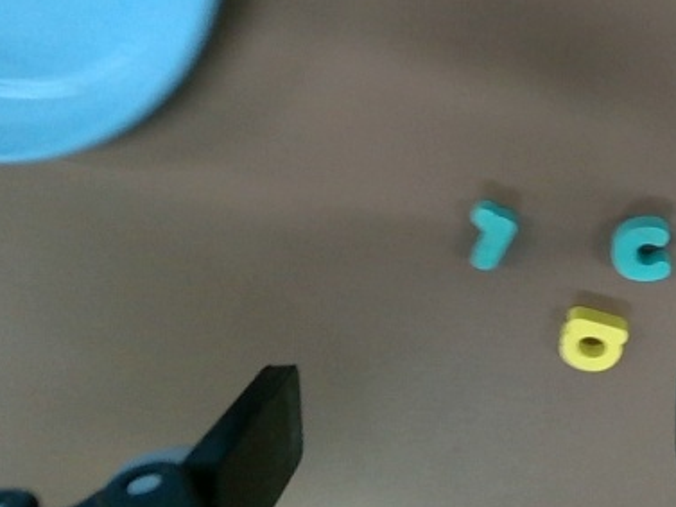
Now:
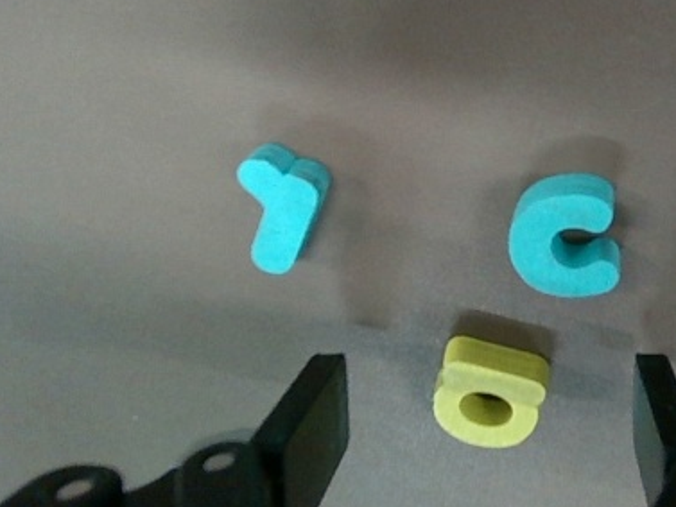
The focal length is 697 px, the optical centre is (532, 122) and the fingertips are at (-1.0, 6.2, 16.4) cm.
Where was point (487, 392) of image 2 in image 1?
[592, 337]
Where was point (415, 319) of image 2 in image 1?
[554, 295]
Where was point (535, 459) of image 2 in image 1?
[616, 379]
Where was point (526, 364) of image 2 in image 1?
[615, 320]
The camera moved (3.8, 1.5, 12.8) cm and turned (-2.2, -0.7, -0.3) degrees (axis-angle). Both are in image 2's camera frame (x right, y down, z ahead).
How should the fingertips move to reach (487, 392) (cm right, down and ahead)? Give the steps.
Match in image 1: (592, 337)
Lens distortion: small
Corrected for the turn = (592, 337) rotated by (2.2, 0.7, 0.3) degrees = (599, 309)
Disparity in x = 599 - 487 = 112 px
Pixels from centre = 599 - 532 = 67 px
Depth = (focal length × move right - pixels from centre × move ahead) / disparity = (697 × 3.8 - 67 × 12.8) / 112 = (2648.6 - 857.6) / 112 = 1791 / 112 = 16.0 cm
Right of the camera = (x - centre x) × depth / focal length = (487 - 532) × 16.0 / 697 = -1.0 cm
Down from the camera = (y - centre y) × depth / focal length = (392 - 122) × 16.0 / 697 = 6.2 cm
From the fingertips = (right, down, depth) - fingertips = (-1.0, 6.2, 16.0) - (-1.0, 6.2, 16.4) = (0.0, 0.0, -0.4) cm
Would the fingertips close on that exact spot? yes
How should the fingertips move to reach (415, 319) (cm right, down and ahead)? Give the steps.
Match in image 1: (554, 295)
Lens distortion: small
Corrected for the turn = (554, 295) rotated by (2.2, 0.7, 0.3) degrees = (561, 267)
Disparity in x = 561 - 415 = 146 px
Pixels from centre = 561 - 532 = 29 px
Depth = (focal length × move right - pixels from centre × move ahead) / disparity = (697 × 3.8 - 29 × 12.8) / 146 = (2648.6 - 371.2) / 146 = 2277.4 / 146 = 15.6 cm
Right of the camera = (x - centre x) × depth / focal length = (415 - 532) × 15.6 / 697 = -2.6 cm
Down from the camera = (y - centre y) × depth / focal length = (319 - 122) × 15.6 / 697 = 4.4 cm
From the fingertips = (right, down, depth) - fingertips = (-2.6, 4.4, 15.6) - (-1.0, 6.2, 16.4) = (-1.6, -1.8, -0.8) cm
Would the fingertips close on that exact spot? no
